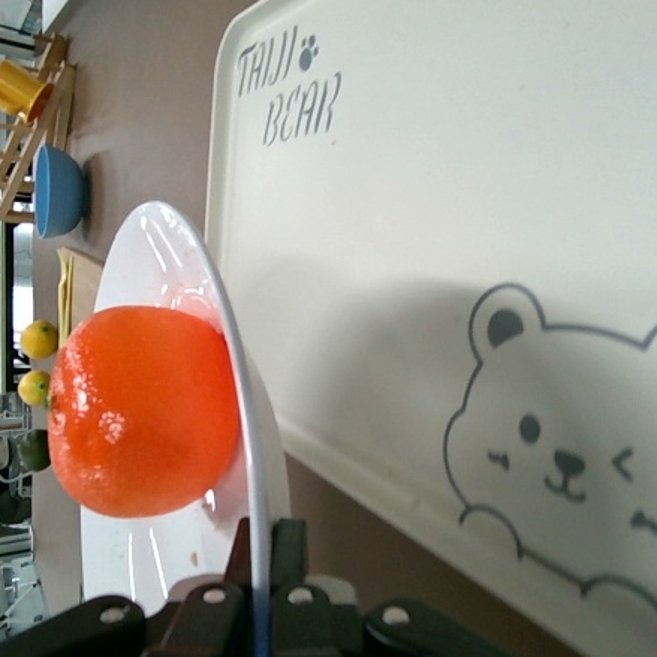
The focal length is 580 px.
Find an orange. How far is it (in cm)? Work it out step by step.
Location: (145, 416)
Edges: (143, 307), (143, 515)
Size in pixels = 515 − 307 = 208 px
Real size ≈ 6.9 cm
Distance from the camera = focal length × real size ÷ size in pixels = 580 × 6.9 ÷ 208 = 19.2 cm
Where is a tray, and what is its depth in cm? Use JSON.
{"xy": [497, 205], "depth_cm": 21.0}
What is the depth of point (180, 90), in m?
0.501
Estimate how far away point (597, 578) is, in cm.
18.0
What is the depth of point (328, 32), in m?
0.304
